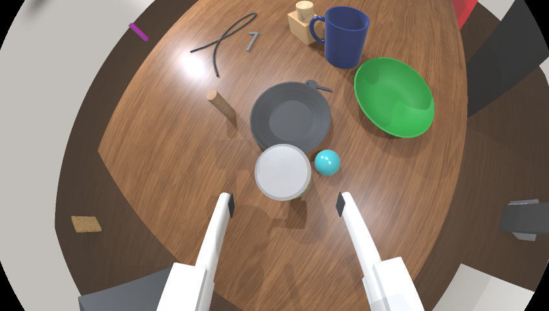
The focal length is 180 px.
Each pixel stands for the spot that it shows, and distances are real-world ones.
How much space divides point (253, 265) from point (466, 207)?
1477mm

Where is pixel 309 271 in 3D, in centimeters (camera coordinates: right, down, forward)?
(6.3, 20.7, 27.9)

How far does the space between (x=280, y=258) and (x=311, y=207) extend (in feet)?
0.359

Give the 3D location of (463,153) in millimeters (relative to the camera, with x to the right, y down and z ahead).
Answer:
(1379, -12, 819)

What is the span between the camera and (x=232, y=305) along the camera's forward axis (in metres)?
0.947

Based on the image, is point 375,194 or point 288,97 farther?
point 288,97

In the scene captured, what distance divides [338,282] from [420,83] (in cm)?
41.8

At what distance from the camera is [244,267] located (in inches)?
11.93

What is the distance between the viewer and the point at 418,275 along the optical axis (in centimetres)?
74.4

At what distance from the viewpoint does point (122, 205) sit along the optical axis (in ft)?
4.339

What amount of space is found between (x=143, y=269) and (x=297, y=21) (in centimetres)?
200.7

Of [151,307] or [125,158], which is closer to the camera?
[125,158]

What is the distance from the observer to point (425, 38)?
1.041ft

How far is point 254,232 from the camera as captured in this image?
31.4 cm

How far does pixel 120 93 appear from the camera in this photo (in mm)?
1710

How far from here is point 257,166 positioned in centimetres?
21.1
